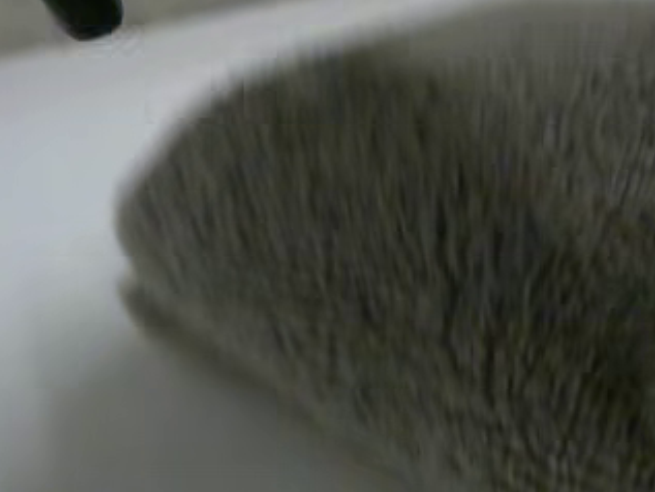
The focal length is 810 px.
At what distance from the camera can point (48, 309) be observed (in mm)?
371

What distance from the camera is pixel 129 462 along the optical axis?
305mm

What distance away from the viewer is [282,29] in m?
0.596

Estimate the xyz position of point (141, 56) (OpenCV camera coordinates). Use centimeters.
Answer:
(-12.6, -13.0, 56.8)

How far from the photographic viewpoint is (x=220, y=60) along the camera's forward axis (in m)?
0.551

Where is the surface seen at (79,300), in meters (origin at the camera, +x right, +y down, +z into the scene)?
(-0.109, 0.024, 0.374)

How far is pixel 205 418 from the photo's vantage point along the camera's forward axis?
31.8cm

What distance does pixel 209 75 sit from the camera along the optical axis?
53.3 cm

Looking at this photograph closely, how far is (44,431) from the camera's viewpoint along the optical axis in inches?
12.53

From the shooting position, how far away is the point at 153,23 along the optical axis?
624mm

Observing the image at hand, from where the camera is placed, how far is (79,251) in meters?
0.401
